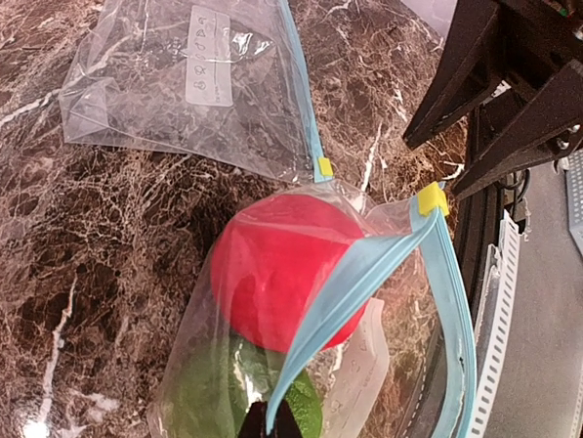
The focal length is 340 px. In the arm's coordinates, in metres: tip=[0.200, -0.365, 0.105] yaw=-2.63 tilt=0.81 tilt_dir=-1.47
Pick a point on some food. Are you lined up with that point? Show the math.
Food: at (229, 375)
Where the gripper would land, going straight down: (232, 394)
Offset right in the picture ≈ 0.000 m
Offset up in the picture ≈ 0.008 m
Picture right, in the arm's axes = (cos(yaw), sin(yaw)) = (cos(-2.63), sin(-2.63)) = (-0.872, -0.490)
Picture up, in the arm's axes = (-sin(yaw), cos(yaw)) = (0.490, -0.872)
Move = offset right × picture right + offset up × picture up = 0.000 × (-0.872, -0.490) + 0.008 × (0.490, -0.872) = (0.004, -0.007) m
Target = tip + move = (0.200, -0.365) + (0.004, -0.007) = (0.204, -0.372) m
Distance to move = √(0.004² + (-0.007)²) = 0.008 m
Lined up (within 0.02 m)? 0.008 < 0.02, so yes
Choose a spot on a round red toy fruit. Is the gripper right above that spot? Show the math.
Round red toy fruit: at (275, 254)
Where the gripper would land, going straight down: (232, 394)
Offset right in the picture ≈ 0.011 m
Offset up in the picture ≈ 0.056 m
Picture right, in the arm's axes = (cos(yaw), sin(yaw)) = (cos(-2.63), sin(-2.63)) = (-0.872, -0.490)
Picture up, in the arm's axes = (-sin(yaw), cos(yaw)) = (0.490, -0.872)
Move = offset right × picture right + offset up × picture up = 0.011 × (-0.872, -0.490) + 0.056 × (0.490, -0.872) = (0.018, -0.054) m
Target = tip + move = (0.200, -0.365) + (0.018, -0.054) = (0.218, -0.419) m
Distance to move = √(0.018² + (-0.054)²) = 0.057 m
Lined up (within 0.02 m)? 0.057 ≥ 0.02, so no
